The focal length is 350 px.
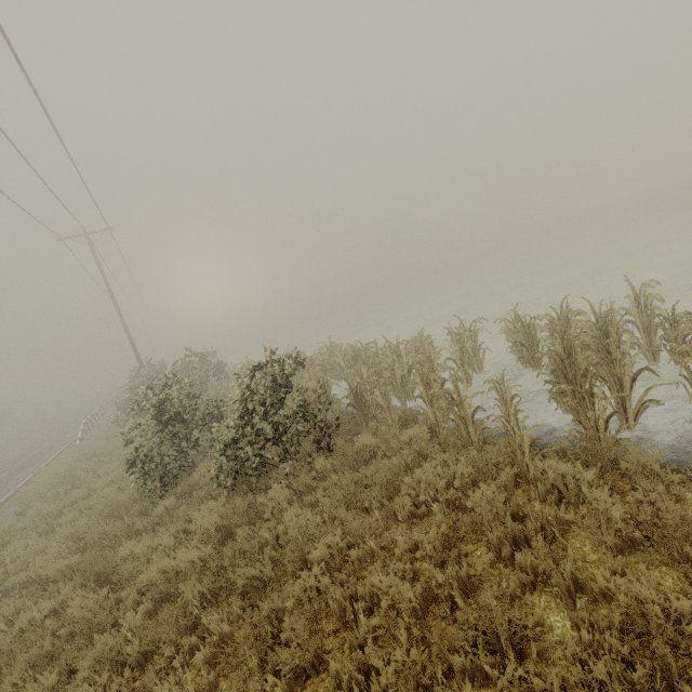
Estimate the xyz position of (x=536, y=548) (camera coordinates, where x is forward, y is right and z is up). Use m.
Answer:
(3.69, 2.03, -2.16)

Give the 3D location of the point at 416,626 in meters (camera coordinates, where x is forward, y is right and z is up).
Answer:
(3.51, 0.72, -2.85)

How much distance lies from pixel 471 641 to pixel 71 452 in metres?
25.8

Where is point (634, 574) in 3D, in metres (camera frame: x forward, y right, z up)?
(3.42, 2.84, -2.26)

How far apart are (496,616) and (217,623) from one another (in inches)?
128

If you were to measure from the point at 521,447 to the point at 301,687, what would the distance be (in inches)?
152

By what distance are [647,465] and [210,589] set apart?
19.6ft

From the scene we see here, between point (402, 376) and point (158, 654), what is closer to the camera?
point (158, 654)

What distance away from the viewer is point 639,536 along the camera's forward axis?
3.53 metres

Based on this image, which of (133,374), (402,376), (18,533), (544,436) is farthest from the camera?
(133,374)

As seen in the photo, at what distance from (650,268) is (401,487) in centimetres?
1721

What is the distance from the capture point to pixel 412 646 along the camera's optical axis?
3393 millimetres

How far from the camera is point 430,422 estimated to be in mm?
7219

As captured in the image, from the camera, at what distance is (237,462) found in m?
7.34

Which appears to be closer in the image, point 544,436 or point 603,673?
point 603,673

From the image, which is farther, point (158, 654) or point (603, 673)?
point (158, 654)

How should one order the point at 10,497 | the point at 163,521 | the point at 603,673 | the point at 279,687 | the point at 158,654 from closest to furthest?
1. the point at 603,673
2. the point at 279,687
3. the point at 158,654
4. the point at 163,521
5. the point at 10,497

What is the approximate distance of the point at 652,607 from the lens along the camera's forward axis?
265cm

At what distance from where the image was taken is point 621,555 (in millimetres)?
3641

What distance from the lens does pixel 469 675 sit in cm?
304

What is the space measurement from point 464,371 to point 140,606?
8062 mm
